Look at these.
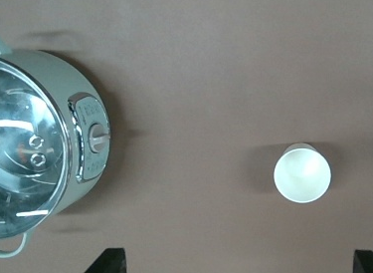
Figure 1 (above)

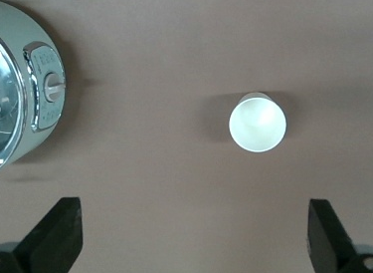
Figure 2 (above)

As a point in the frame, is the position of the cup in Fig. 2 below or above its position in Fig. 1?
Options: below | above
above
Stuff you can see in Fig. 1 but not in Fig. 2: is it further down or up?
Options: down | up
up
